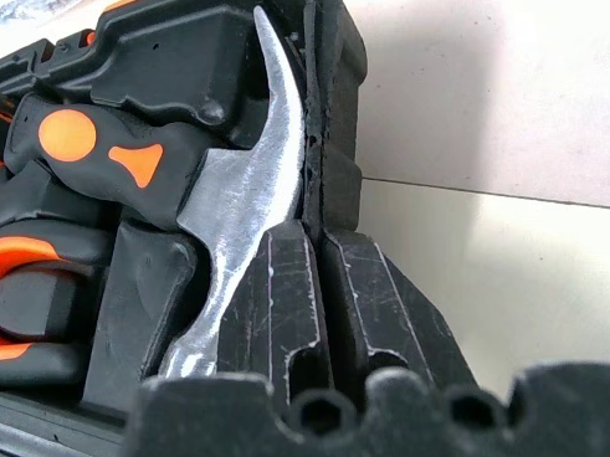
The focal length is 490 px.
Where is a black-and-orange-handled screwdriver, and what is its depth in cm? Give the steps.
Location: (108, 155)
Edges: (91, 196), (123, 112)
Span in the image = √((123 - 91)² + (196 - 112)²) = 90 px
Real span ≈ 2.9 cm
Distance = focal length · real span / span in the image = 490 · 2.9 / 90 = 15.8 cm
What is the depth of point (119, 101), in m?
0.156
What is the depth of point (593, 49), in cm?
13.7
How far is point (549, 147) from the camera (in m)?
0.131
